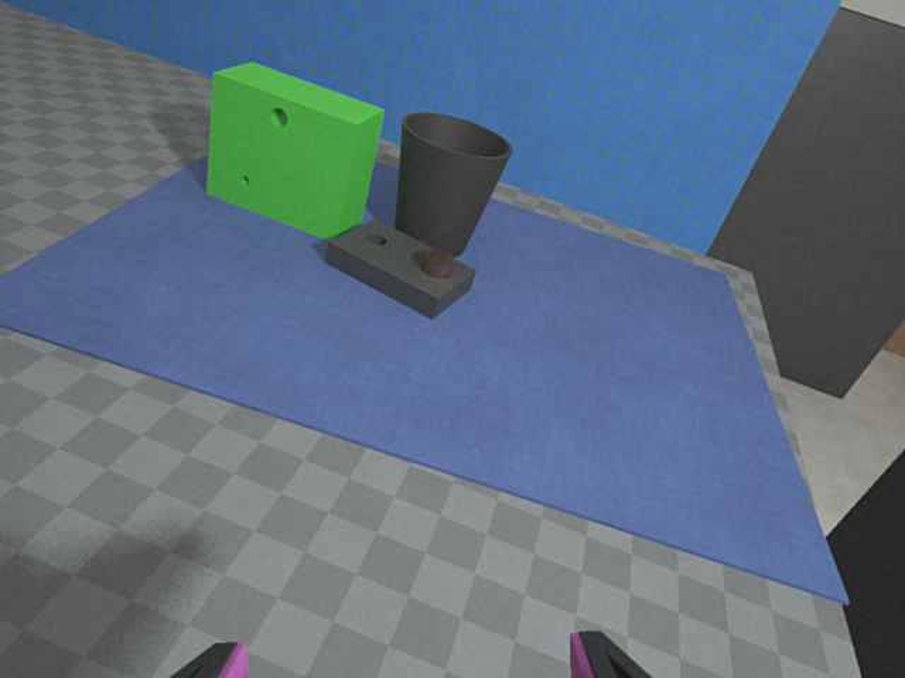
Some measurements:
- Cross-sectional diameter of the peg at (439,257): 0.02m
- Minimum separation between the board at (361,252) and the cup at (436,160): 0.01m
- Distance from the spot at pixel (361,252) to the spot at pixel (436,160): 0.08m
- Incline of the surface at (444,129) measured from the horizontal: 81°
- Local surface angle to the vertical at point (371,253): 89°
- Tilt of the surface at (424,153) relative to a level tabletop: 82°
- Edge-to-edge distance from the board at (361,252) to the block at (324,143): 0.01m
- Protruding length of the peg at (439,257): 0.01m
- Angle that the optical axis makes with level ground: 33°
